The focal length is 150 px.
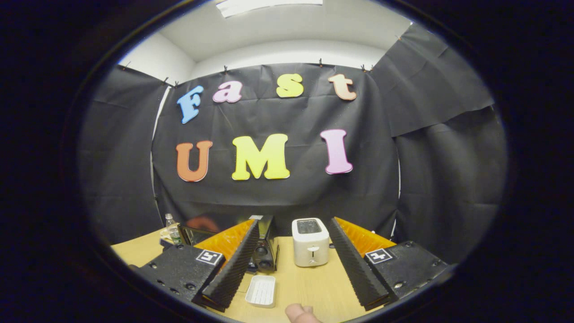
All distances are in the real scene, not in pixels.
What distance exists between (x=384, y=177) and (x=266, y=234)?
29.82 inches

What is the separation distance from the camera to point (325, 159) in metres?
0.81

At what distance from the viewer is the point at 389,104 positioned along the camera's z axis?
0.70 metres

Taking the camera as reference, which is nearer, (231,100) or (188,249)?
(188,249)

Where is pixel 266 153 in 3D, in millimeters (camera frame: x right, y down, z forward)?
(-126, -75, 842)

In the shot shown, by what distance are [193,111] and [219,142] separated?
15.86 inches

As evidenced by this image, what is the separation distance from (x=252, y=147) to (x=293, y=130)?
27.9cm

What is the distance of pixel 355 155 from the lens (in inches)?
31.43

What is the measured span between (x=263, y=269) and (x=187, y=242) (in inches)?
11.34

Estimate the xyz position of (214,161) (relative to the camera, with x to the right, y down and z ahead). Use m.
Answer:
(-0.474, -0.023, 0.838)

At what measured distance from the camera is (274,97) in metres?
0.88

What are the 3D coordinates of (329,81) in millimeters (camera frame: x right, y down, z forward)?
(309, -702, 869)

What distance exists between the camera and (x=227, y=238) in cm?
9.7

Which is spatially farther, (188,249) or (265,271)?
(265,271)

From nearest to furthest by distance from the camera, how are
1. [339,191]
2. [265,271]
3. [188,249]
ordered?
[188,249], [265,271], [339,191]

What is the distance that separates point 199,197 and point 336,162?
35.80 inches

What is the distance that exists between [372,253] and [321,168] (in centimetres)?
75.6

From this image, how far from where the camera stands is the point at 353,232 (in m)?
0.11

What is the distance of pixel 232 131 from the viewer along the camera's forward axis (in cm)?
86.8

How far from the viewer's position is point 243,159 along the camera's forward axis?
84.5 cm

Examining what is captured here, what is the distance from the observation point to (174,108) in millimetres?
857

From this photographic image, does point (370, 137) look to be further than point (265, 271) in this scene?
Yes

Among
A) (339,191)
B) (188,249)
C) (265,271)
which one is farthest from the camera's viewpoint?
(339,191)
